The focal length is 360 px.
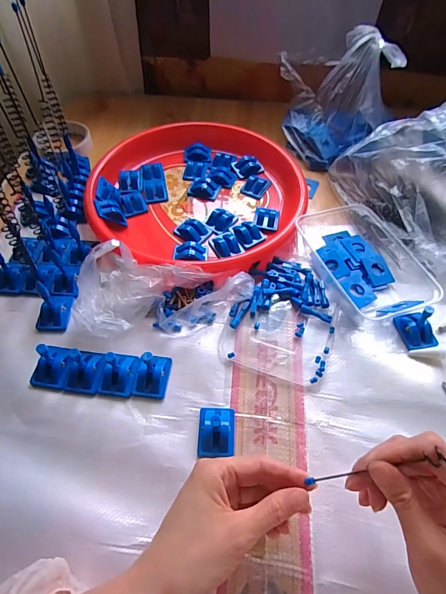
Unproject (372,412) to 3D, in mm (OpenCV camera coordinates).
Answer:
(148, 115, 361)

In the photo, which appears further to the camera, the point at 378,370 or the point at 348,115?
the point at 348,115

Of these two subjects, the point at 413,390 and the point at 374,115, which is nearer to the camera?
the point at 413,390

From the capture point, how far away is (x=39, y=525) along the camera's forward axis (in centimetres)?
30.4

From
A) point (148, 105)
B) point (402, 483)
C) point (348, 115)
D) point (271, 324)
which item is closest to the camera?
point (402, 483)

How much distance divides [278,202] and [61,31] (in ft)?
1.65

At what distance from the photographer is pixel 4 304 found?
0.43 m

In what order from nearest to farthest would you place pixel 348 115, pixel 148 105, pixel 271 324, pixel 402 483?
1. pixel 402 483
2. pixel 271 324
3. pixel 348 115
4. pixel 148 105

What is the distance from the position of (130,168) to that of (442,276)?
0.47 m

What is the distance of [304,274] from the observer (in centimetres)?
45.0

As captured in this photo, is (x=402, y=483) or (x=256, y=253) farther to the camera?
(x=256, y=253)

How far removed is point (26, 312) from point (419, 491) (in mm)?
423

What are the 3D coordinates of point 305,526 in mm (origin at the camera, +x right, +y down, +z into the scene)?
(69, 192, 304)

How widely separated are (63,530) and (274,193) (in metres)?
0.48

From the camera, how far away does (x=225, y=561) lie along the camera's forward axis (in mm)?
241

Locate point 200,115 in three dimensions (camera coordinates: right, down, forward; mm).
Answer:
(-43, -338, 678)

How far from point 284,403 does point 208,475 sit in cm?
12.3

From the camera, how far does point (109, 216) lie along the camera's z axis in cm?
48.2

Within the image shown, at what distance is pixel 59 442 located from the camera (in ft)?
1.12

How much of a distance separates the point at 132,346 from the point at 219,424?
135 mm

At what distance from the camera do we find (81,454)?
337 millimetres

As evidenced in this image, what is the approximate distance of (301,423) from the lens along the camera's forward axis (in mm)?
355

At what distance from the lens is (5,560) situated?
29.1cm
